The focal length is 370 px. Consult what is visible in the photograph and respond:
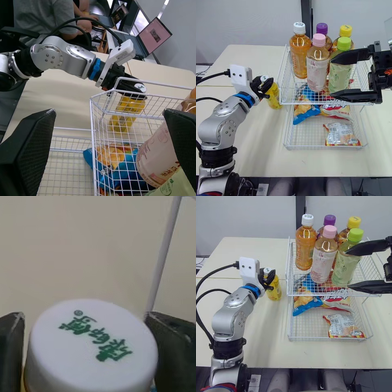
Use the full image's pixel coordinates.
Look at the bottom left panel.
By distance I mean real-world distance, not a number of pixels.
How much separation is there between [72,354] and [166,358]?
2.4 centimetres

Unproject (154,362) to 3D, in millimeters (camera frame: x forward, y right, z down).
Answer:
(80, 12, 15)

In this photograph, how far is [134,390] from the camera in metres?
0.075

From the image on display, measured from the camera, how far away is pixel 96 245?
1.384ft

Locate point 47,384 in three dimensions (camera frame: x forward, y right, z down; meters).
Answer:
(0.075, -0.010, 0.019)

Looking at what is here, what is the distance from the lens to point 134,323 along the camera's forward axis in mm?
87

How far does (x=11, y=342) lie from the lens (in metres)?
0.079

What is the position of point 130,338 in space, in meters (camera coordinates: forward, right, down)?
(0.083, 0.007, 0.010)

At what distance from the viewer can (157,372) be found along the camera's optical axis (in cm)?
9.3

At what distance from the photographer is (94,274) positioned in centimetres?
37.3

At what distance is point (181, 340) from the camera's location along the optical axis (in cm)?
8.3

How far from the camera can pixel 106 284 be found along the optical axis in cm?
36.3

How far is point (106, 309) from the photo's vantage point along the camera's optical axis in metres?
0.090
